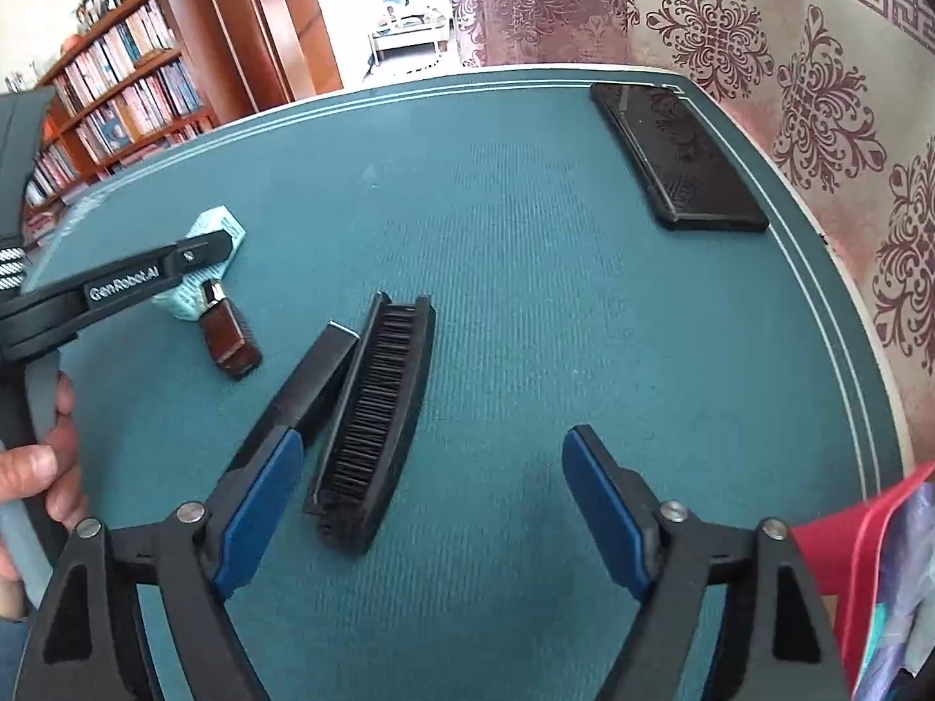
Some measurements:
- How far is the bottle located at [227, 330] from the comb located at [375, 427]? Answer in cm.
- about 8.7 cm
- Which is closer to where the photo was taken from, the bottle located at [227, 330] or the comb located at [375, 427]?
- the comb
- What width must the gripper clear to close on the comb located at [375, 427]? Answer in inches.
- about 1.1 in
